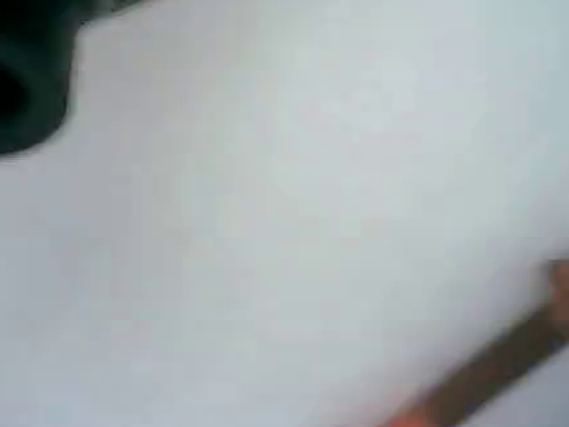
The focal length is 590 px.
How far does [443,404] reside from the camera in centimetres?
22.2

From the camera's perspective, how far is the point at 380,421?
219mm

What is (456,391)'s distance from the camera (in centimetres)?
22.4

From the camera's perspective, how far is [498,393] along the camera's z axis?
8.86 inches

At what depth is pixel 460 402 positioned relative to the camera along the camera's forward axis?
222 millimetres
